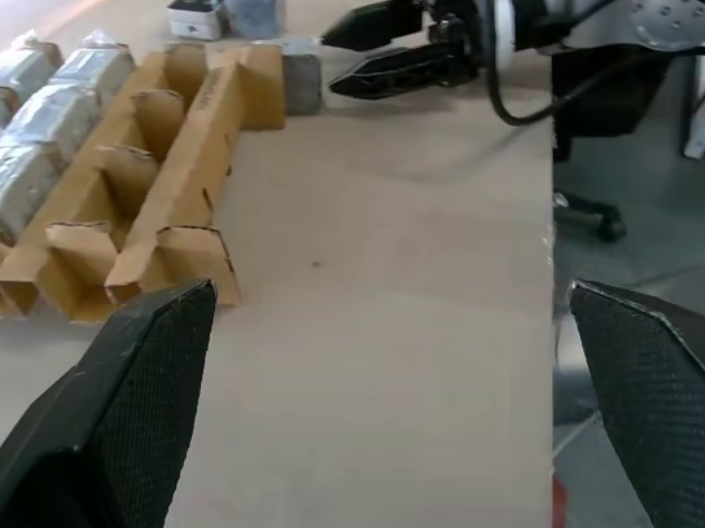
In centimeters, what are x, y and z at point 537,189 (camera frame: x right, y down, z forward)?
(9.7, -3.9, 26.8)

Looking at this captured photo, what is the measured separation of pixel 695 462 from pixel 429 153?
241 mm

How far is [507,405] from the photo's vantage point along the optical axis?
185 millimetres

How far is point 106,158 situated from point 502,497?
8.36 inches

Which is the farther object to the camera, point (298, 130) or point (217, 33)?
point (217, 33)

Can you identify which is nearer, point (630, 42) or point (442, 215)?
point (442, 215)

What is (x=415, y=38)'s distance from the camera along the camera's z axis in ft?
1.182

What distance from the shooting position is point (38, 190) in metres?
0.214

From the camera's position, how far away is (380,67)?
312mm

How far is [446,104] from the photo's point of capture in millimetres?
320

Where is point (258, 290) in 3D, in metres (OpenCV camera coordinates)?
(-0.041, 0.012, 0.222)

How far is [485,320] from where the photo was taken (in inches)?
8.32

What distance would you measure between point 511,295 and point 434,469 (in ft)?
0.280

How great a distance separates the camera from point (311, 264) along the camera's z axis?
0.233 meters

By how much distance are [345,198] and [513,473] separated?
152 mm

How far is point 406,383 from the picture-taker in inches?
7.51

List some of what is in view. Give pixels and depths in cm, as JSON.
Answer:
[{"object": "tray", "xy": [126, 198], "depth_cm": 23.9}]

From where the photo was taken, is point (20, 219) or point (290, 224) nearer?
point (20, 219)
